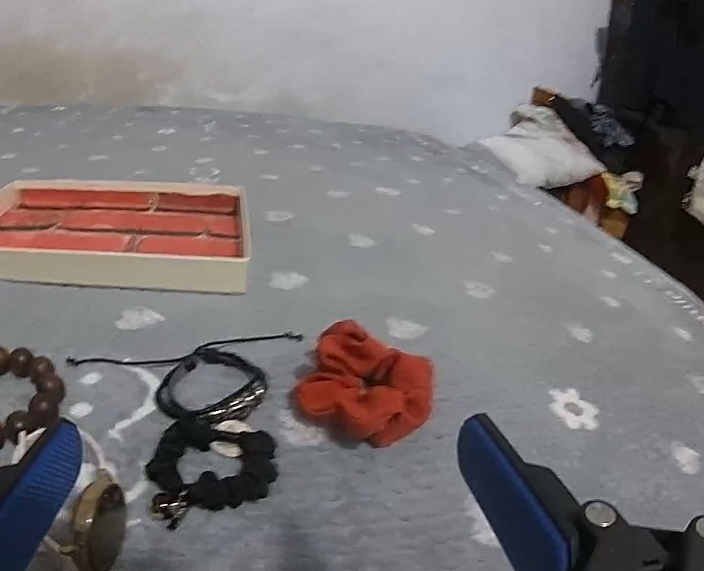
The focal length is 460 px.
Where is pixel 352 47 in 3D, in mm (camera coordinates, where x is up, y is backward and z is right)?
(884, -1539, 31)

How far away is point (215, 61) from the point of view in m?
1.440

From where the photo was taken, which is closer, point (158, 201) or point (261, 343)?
point (261, 343)

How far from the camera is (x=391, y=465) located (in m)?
0.249

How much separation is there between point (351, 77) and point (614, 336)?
1.434m

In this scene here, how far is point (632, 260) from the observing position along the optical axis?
2.635 feet

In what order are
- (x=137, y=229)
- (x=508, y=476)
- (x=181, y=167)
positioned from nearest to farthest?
(x=508, y=476)
(x=137, y=229)
(x=181, y=167)

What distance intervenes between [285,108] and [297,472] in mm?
1572

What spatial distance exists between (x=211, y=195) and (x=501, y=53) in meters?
1.626

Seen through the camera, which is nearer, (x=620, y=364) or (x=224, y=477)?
(x=224, y=477)

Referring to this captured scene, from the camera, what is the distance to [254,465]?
214mm

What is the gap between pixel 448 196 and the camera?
894mm

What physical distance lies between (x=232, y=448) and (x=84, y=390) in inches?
4.03

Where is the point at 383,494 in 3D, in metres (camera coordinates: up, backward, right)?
(-0.112, -0.229, 0.020)

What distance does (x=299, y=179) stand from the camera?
0.798m

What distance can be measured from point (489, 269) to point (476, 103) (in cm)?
144.1

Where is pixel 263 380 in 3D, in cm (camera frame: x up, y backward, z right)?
(-6.0, -27.9, -5.5)

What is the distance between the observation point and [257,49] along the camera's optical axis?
146.1 cm

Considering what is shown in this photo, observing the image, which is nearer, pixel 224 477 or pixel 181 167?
pixel 224 477

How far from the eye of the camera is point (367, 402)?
0.821 ft

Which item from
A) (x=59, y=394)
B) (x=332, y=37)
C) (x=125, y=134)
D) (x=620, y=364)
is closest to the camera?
(x=59, y=394)

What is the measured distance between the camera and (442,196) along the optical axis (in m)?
0.885

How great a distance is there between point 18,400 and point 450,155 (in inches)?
54.77
